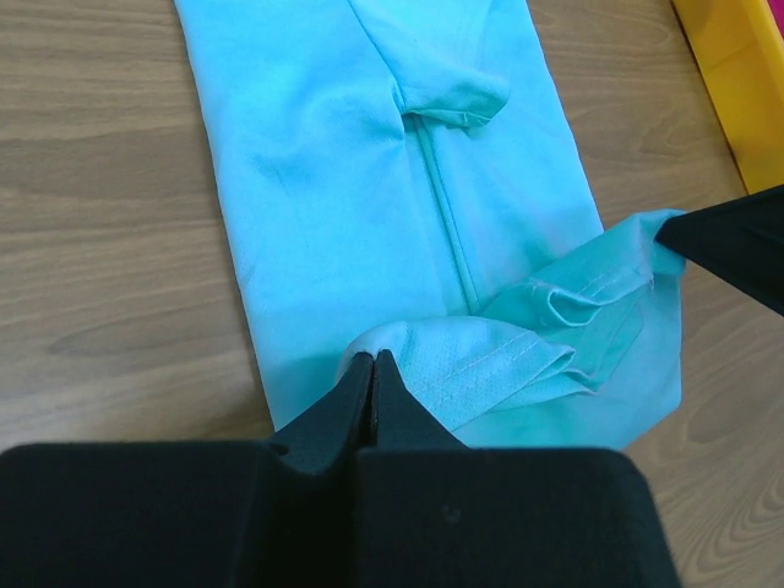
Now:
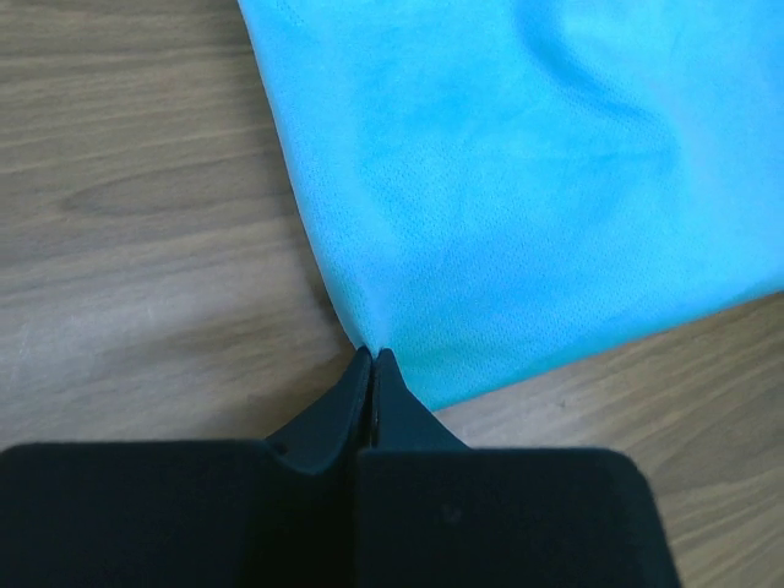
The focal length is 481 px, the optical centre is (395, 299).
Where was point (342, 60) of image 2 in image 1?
[279, 235]
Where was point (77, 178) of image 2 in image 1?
[63, 326]
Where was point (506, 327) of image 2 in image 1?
hidden
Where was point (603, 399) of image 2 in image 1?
hidden
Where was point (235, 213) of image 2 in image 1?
[193, 350]
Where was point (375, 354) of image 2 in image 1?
on the gripper
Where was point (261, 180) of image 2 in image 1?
[214, 323]
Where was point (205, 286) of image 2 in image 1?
[166, 410]
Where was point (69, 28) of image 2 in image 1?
[64, 210]
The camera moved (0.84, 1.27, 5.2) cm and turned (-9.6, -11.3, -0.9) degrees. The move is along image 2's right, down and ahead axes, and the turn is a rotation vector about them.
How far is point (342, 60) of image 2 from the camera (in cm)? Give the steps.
In image 1: (279, 235)
Lens distortion: small
Without the rotation = (279, 235) rotated by (9.6, 11.3, 0.9) degrees = (375, 152)
Shift in y = 152 - 60 = 92 px
Pixels from centre = 152 - 299 = -147 px
Depth = (focal length × move down - pixels from centre × move ahead) / shift = (481 × 1.27 - (-147) × 5.2) / 92 = (610.87 - (-764.4)) / 92 = 1375.27 / 92 = 14.9 cm
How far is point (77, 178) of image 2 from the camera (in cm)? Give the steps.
In image 1: (63, 326)
Lens distortion: small
Without the rotation = (63, 326) rotated by (9.6, 11.3, 0.9) degrees = (187, 242)
Shift in x = 187 - 77 = 110 px
Pixels from centre = 187 - 395 = -208 px
Depth = (focal length × move right - pixels from centre × move ahead) / shift = (481 × 0.84 - (-208) × 5.2) / 110 = (404.04 - (-1081.6)) / 110 = 1485.64 / 110 = 13.5 cm
